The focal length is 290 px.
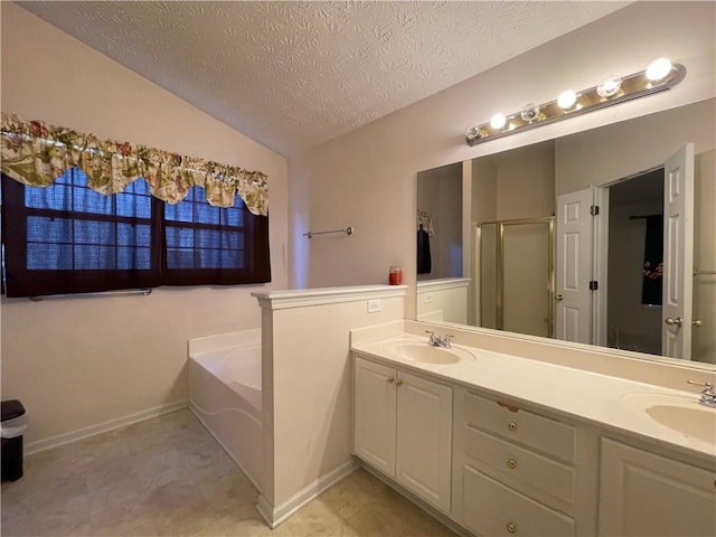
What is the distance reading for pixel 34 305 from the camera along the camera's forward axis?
192 centimetres

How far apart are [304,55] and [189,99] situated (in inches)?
51.1

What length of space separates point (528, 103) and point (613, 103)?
0.36 metres

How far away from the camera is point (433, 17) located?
1403 millimetres

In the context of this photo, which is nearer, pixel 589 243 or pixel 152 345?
pixel 589 243

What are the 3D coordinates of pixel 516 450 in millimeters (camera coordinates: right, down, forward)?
(598, 687, 1104)

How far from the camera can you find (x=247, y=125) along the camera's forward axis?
8.64 feet

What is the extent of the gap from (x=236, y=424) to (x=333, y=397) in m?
0.69

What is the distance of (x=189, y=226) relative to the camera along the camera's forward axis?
2.46 m

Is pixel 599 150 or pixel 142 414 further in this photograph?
pixel 142 414

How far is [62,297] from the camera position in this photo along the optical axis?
2012 mm

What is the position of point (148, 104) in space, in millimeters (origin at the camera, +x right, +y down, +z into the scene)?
(-1652, -1291, 2301)

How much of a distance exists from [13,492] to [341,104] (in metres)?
3.02

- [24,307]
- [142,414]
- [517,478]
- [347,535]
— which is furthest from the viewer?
[142,414]

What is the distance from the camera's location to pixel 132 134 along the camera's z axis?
2230mm

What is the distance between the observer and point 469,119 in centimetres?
176

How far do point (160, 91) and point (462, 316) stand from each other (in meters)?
2.88

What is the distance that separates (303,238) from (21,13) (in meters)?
2.33

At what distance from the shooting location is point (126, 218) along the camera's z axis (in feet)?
7.11

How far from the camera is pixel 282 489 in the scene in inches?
57.6

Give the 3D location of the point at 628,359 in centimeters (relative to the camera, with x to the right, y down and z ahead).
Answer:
(116, 39, 126)

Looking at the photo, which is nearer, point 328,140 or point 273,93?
point 273,93

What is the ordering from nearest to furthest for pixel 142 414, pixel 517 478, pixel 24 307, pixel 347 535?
pixel 517 478, pixel 347 535, pixel 24 307, pixel 142 414
